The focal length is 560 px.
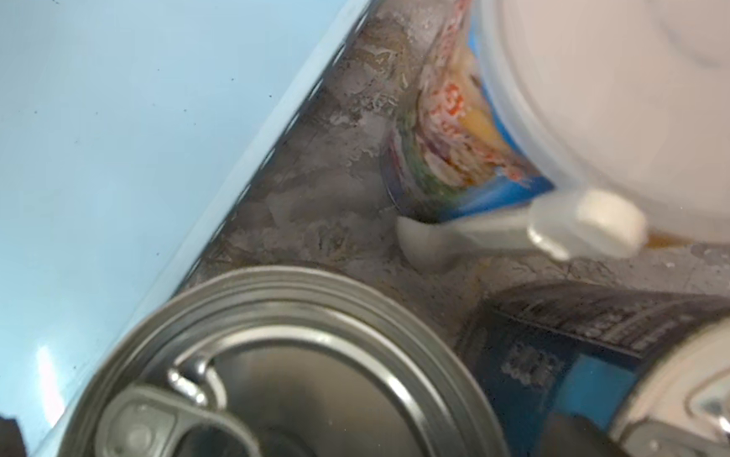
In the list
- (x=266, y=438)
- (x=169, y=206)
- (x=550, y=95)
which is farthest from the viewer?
(x=169, y=206)

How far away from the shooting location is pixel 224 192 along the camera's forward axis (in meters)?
0.138

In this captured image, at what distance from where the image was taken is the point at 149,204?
0.707 feet

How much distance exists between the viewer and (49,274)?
0.693 ft

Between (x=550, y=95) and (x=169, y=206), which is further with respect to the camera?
(x=169, y=206)

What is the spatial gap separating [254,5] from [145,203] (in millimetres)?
88

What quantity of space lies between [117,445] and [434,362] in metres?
0.059

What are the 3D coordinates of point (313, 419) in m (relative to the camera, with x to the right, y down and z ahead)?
(-0.011, 0.032, 0.112)

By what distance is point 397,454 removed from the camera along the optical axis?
0.368ft

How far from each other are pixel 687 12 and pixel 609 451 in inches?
2.38

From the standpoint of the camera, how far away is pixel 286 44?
0.222 m

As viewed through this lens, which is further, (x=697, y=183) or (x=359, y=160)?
(x=359, y=160)

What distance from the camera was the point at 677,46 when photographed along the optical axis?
86mm

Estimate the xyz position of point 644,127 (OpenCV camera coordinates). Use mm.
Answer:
(39, -14, 85)

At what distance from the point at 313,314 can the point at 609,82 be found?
6.4 centimetres

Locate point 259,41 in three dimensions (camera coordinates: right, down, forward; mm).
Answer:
(-44, -72, 222)

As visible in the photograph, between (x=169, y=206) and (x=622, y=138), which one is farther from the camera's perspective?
(x=169, y=206)

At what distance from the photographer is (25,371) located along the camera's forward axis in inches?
8.24

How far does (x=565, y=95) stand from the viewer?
0.084 m

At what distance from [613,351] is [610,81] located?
0.217 ft

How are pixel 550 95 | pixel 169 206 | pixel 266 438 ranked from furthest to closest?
pixel 169 206, pixel 266 438, pixel 550 95

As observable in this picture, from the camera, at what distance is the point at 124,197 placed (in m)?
0.215

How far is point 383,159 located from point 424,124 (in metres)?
0.086
